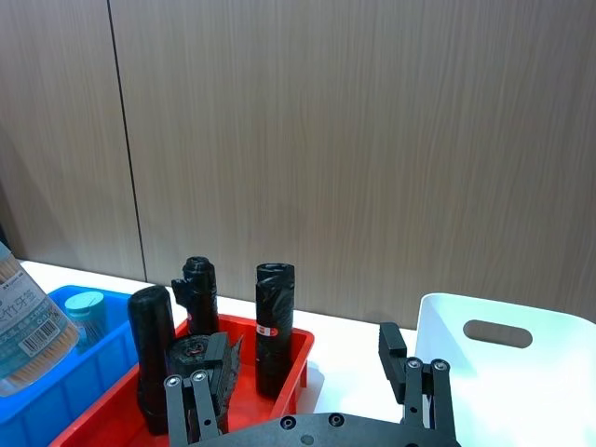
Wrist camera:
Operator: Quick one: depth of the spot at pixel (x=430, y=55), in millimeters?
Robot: 471 millimeters, roughly.
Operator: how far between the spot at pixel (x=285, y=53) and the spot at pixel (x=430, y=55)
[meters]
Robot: About 0.200 meters.
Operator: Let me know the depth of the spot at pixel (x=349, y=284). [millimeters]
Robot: 608 millimeters or so.
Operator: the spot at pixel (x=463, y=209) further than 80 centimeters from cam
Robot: nope
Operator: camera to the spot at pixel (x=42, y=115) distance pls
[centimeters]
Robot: Roughly 69.2 centimeters from the viewpoint.
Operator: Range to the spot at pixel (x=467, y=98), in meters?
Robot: Depth: 0.473 meters.
